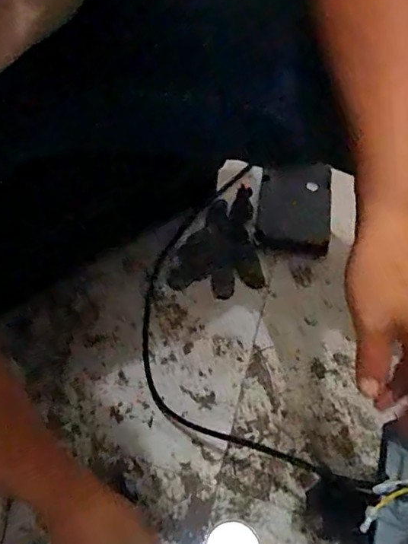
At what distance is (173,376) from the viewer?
614 millimetres

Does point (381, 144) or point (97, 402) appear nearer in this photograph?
point (381, 144)

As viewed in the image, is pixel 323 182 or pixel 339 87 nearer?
pixel 339 87

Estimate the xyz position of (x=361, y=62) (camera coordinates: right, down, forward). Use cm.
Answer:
(9.1, -12.1, 30.8)

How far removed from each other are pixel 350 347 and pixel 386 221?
0.363 meters

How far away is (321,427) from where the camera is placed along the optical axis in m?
0.589

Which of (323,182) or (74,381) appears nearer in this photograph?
(74,381)

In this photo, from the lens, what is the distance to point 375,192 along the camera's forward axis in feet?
1.011

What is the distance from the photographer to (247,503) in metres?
0.546

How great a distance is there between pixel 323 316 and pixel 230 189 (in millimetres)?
214

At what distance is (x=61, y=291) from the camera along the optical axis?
2.105ft

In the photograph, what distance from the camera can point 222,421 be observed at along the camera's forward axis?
59.0 cm

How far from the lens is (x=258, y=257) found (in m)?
0.697

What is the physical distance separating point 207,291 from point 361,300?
371 millimetres

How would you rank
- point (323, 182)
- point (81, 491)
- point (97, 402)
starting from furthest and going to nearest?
point (323, 182)
point (97, 402)
point (81, 491)

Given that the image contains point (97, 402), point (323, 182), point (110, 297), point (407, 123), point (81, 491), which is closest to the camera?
point (407, 123)

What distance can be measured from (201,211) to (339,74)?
40.5cm

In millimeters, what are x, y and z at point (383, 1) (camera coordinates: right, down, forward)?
(99, -150, 298)

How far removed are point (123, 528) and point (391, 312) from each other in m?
0.260

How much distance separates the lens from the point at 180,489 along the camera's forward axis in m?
0.551

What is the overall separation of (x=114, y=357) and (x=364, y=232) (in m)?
0.393

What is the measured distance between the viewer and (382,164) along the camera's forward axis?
0.305m

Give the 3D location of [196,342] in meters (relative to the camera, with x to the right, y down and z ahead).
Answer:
(-0.009, 0.087, 0.640)
